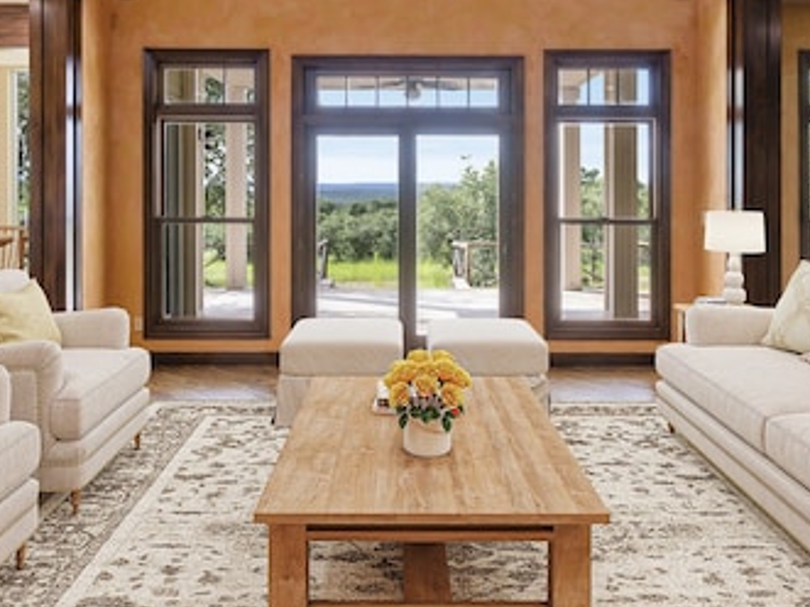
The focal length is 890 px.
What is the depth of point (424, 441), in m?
3.055
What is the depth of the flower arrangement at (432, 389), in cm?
304.5
